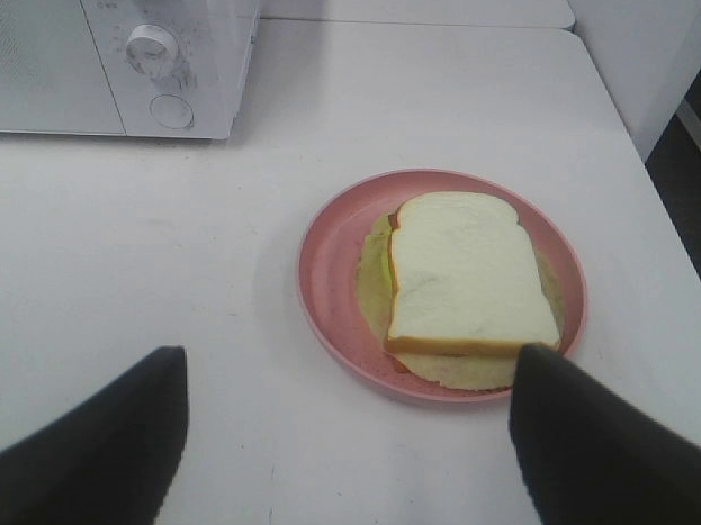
A straight line from the sandwich at pixel (472, 280) to the pink plate at pixel (329, 234) would be 12cm long.
Comparing the sandwich at pixel (472, 280) and the spot at pixel (83, 93), the more distant object is the spot at pixel (83, 93).
The depth of the pink plate at pixel (329, 234) is 44cm.
In this image, the depth of the spot at pixel (665, 497) is roughly 7cm.
The spot at pixel (165, 195) and the spot at pixel (665, 497) sit about 47cm from each other.
The spot at pixel (613, 471) appears at a camera distance of 8cm.
